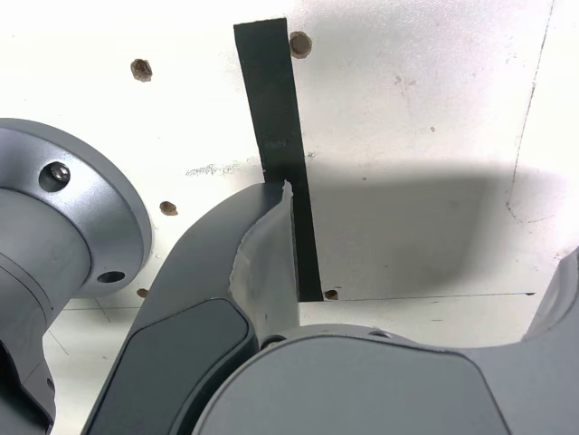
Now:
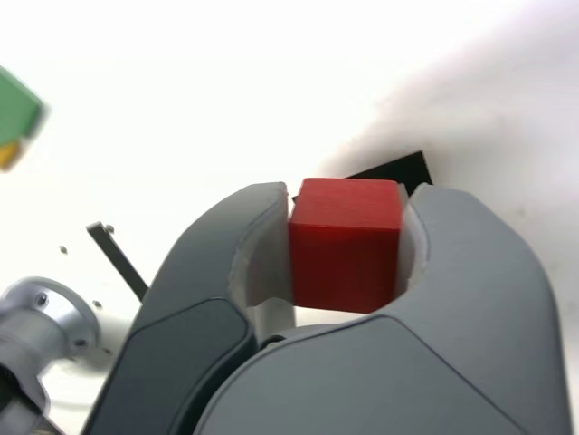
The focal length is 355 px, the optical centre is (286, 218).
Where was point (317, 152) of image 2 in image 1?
out of view
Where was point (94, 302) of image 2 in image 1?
[164, 203]
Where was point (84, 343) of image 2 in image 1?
[119, 277]
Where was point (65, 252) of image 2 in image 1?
[144, 76]
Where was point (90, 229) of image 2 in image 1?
[244, 32]
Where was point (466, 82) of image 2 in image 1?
out of view
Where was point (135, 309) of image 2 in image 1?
hidden
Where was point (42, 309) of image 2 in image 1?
[51, 197]
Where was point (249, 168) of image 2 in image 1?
out of view
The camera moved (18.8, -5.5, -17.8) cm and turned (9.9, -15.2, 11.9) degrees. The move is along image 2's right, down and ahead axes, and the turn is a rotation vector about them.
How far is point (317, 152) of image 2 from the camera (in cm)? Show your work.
In image 1: out of view, so can't triangulate
Estimated depth ≈ 24.8 cm
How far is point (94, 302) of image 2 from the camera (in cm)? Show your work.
In image 1: (164, 203)
Lens distortion: small
With the camera's turn undone = (164, 203) rotated by (-9.9, 15.2, -11.9) degrees = (267, 279)
Parallax in x = 267 − 94 = 173 px
Pixels from centre = 267 − 286 = -19 px
Depth = (focal length × move right − pixels from centre × move ahead) / parallax = (355 × 18.8 − (-19) × (-17.8)) / 173 = (6674 − 338.2) / 173 = 6335.8 / 173 = 36.6 cm
